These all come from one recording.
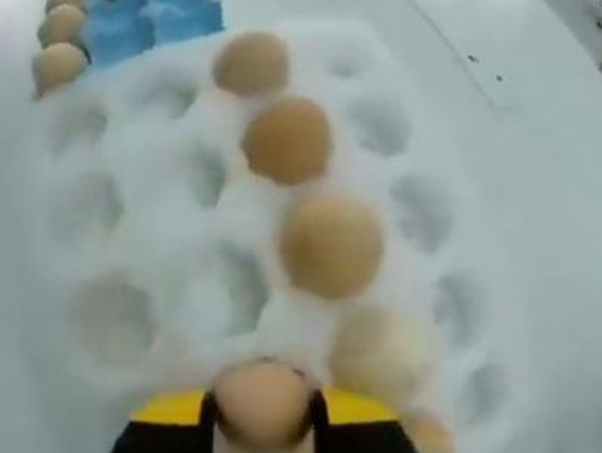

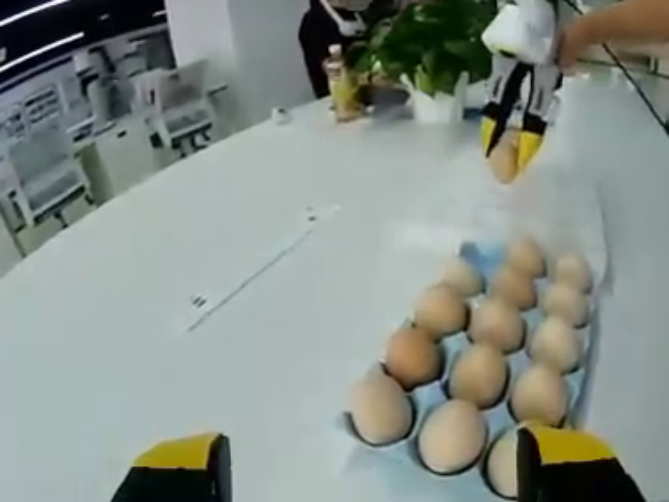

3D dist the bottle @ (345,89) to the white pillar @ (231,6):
239.3 centimetres
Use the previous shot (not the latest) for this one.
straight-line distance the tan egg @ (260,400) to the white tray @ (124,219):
9.3 centimetres
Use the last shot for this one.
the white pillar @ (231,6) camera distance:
249.3 centimetres
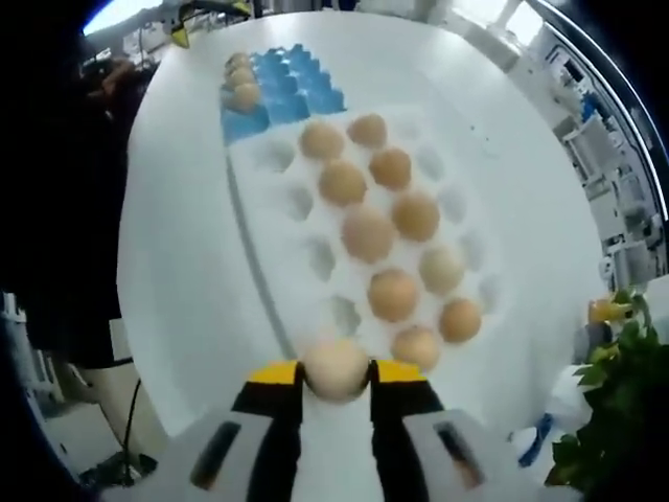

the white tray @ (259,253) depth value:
17.4 centimetres
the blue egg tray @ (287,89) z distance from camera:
22.3 centimetres
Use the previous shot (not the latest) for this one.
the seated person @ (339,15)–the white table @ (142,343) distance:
148.6 centimetres
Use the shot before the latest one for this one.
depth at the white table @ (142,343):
36.6 centimetres
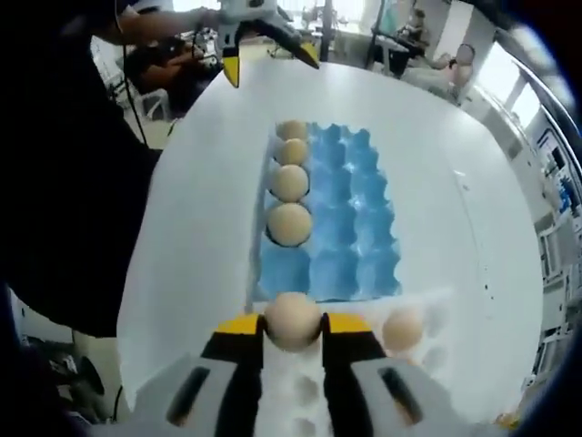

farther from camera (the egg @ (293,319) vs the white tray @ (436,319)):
the white tray
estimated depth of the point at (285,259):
17.8 centimetres
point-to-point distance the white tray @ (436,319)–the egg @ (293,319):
18.1 centimetres
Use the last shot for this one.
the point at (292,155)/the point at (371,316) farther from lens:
the point at (292,155)
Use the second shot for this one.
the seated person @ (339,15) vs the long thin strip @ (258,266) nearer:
the long thin strip
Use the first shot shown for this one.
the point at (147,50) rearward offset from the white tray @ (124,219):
3.1 centimetres
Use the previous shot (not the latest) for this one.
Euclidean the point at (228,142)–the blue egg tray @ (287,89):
10.6 centimetres
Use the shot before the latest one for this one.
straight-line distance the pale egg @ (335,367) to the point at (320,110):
25.6 centimetres
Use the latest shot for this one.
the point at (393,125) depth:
31.6 centimetres
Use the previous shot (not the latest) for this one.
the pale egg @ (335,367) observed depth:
9.6 centimetres
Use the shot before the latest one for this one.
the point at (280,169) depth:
19.0 centimetres
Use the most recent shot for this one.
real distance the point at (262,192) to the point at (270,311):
16.0 centimetres
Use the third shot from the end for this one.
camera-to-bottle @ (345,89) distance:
90.3 centimetres
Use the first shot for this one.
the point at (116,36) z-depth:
15.6 centimetres
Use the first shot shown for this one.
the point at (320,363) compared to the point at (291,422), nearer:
the point at (291,422)
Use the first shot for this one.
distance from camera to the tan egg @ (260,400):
8.8 centimetres
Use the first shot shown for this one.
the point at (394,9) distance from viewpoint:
28.1 centimetres
